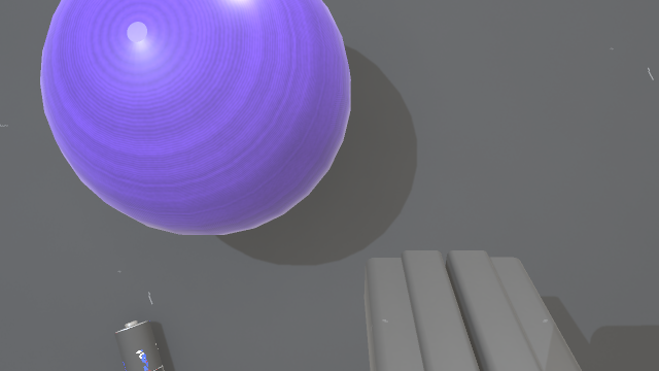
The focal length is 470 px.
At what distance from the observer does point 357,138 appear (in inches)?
6.00

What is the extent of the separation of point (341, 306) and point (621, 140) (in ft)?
0.327

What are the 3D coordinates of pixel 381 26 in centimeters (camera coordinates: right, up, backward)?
(1.7, 5.2, -15.5)

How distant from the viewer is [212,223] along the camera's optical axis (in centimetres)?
10.4

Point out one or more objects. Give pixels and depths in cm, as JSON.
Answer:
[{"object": "ball", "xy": [197, 106], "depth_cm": 8.6}]

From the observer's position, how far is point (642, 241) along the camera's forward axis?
0.141 m

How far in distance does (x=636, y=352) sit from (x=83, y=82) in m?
0.160

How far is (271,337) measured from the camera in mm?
149

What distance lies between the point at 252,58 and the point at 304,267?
0.080m

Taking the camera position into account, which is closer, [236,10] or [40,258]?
[236,10]

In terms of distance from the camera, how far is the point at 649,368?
0.138 metres

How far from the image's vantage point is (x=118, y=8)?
8.6cm

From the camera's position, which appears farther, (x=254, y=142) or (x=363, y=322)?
(x=363, y=322)

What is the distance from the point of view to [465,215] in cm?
14.7

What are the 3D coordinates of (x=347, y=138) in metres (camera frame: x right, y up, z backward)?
(0.006, 0.015, -0.153)

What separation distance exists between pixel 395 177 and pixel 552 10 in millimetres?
73

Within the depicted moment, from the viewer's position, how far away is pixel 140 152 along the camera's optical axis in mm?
89
